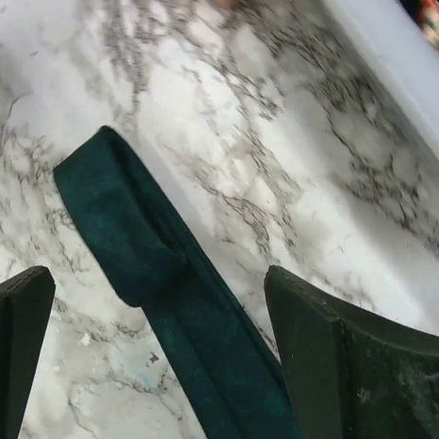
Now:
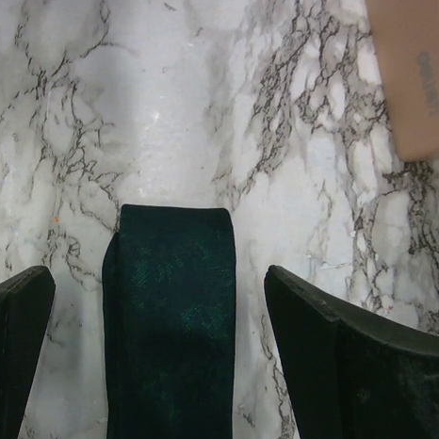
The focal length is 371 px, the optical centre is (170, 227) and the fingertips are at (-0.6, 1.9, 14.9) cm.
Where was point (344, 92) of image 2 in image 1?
[160, 4]
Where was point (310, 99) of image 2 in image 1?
[141, 27]
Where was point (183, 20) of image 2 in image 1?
[45, 53]
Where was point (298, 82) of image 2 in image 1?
[128, 25]
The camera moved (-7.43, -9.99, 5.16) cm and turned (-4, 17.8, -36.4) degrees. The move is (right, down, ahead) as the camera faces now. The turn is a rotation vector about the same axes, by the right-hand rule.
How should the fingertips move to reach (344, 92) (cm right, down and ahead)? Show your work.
In image 1: (160, 4)
Lens distortion: small
With the camera's turn undone = (160, 4) rotated by (4, -17.8, 36.4) degrees = (198, -27)
Shift in x = 198 - 344 = -146 px
Pixels from centre = 198 - 170 = 28 px
Depth = (focal length * move right - pixels from centre * move ahead) / shift = (371 * (-7.43) - 28 * 5.16) / (-146) = (-2756.53 - 144.48) / (-146) = -2901.01 / (-146) = 19.9 cm
Right of the camera = (x - centre x) * depth / focal length = (344 - 170) * 19.9 / 371 = 9.3 cm
Down from the camera = (y - centre y) * depth / focal length = (92 - 227) * 19.9 / 371 = -7.2 cm
From the fingertips = (right, down, depth) - fingertips = (9.3, -7.2, 19.9) - (-0.6, 1.9, 14.9) = (9.9, -9.1, 5.0) cm
Between the fingers? no
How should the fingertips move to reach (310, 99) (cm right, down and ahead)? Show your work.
In image 1: (141, 27)
Lens distortion: small
With the camera's turn undone = (141, 27) rotated by (4, -17.8, 36.4) degrees = (169, -23)
Shift in x = 169 - 310 = -141 px
Pixels from centre = 169 - 170 = -1 px
Depth = (focal length * move right - pixels from centre * move ahead) / shift = (371 * (-7.43) - (-1) * 5.16) / (-141) = (-2756.53 - (-5.16)) / (-141) = -2751.37 / (-141) = 19.5 cm
Right of the camera = (x - centre x) * depth / focal length = (310 - 170) * 19.5 / 371 = 7.4 cm
Down from the camera = (y - centre y) * depth / focal length = (99 - 227) * 19.5 / 371 = -6.7 cm
From the fingertips = (right, down, depth) - fingertips = (7.4, -6.7, 19.5) - (-0.6, 1.9, 14.9) = (8.0, -8.6, 4.6) cm
Between the fingers? no
